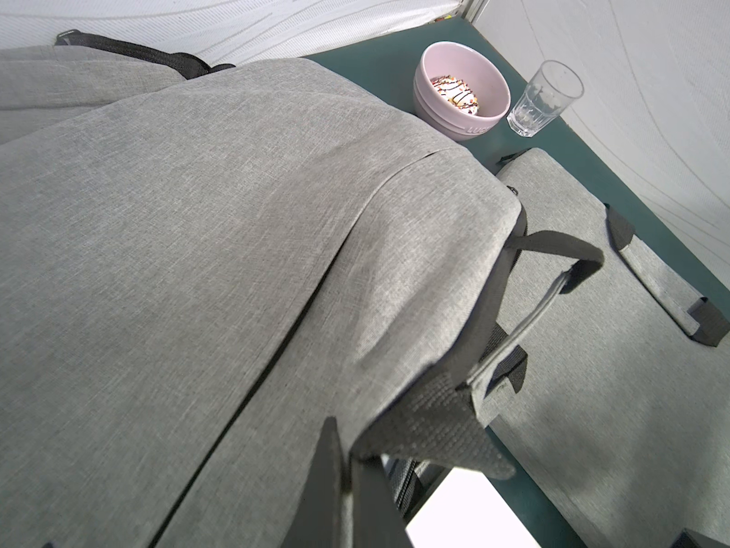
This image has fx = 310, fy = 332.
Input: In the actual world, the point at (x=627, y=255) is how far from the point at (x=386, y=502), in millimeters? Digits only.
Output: 456
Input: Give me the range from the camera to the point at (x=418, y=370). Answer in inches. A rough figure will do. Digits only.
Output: 4
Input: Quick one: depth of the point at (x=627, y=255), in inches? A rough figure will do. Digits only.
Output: 15
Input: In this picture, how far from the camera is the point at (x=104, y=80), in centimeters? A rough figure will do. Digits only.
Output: 23
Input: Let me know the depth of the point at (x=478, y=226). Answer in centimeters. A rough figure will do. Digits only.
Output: 14
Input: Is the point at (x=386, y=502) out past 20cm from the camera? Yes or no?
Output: no
